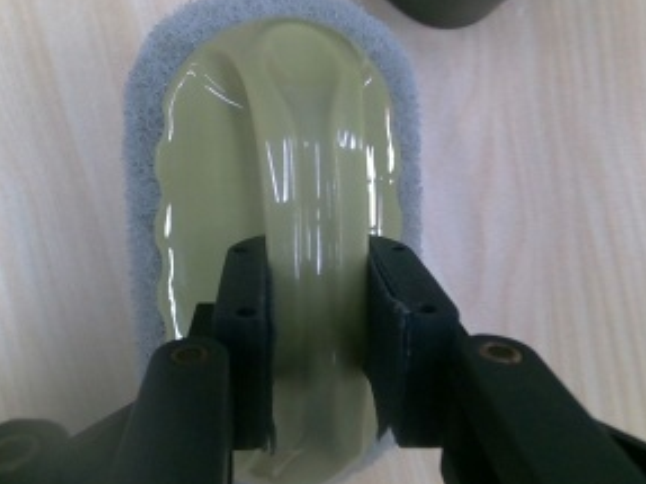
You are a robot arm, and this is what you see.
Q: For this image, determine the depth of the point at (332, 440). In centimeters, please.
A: 9.5 cm
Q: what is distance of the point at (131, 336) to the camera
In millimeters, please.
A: 182 mm
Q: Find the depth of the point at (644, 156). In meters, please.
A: 0.208 m
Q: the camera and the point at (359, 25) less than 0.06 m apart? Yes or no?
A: no
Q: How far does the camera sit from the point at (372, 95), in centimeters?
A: 11.3 cm
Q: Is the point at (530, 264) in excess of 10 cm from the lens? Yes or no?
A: yes
